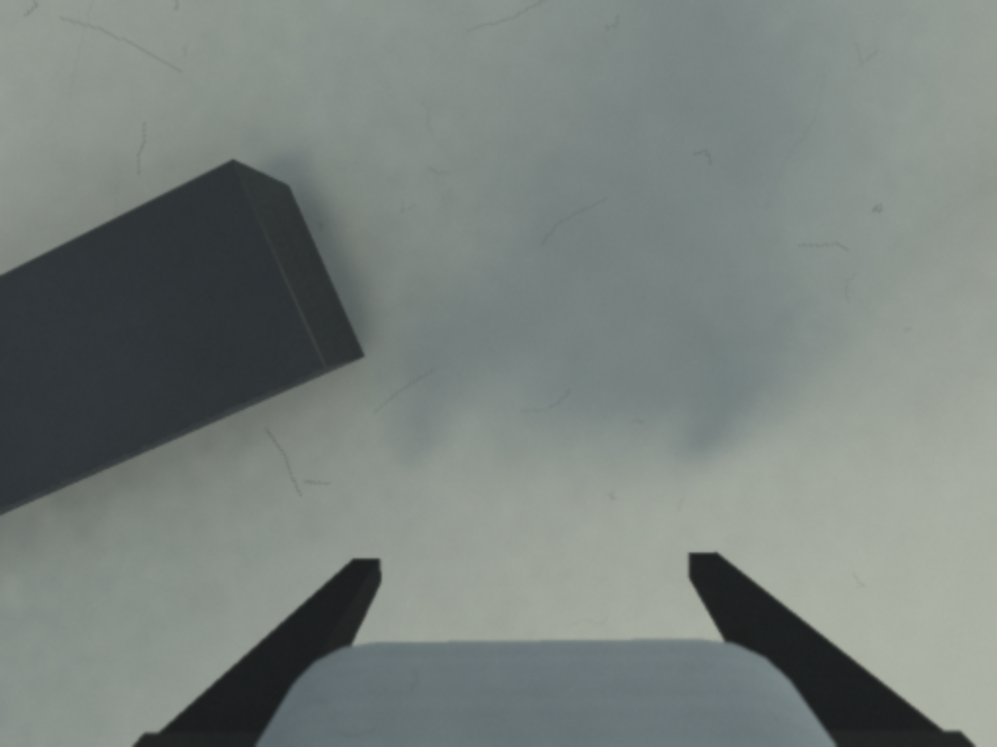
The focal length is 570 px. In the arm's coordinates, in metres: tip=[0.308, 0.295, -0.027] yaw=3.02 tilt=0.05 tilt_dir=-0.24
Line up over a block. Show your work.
Block: at (160, 327)
Where the gripper would land: (536, 505)
Offset right in the picture: about -0.088 m
Offset up in the picture: about 0.055 m
Picture right, in the arm's axes = (cos(yaw), sin(yaw)) = (cos(3.02), sin(3.02)) = (-0.993, 0.121)
Picture up, in the arm's axes = (-sin(yaw), cos(yaw)) = (-0.121, -0.993)
Move = offset right * picture right + offset up * picture up = -0.088 * (-0.993, 0.121) + 0.055 * (-0.121, -0.993) = (0.081, -0.065) m
New position = tip + move = (0.308, 0.295) + (0.081, -0.065) = (0.389, 0.230) m
Distance to move = sqrt(0.081^2 + (-0.065)^2) = 0.104 m
Lined up before the move (within 0.02 m)? 0.104 >= 0.02, so no
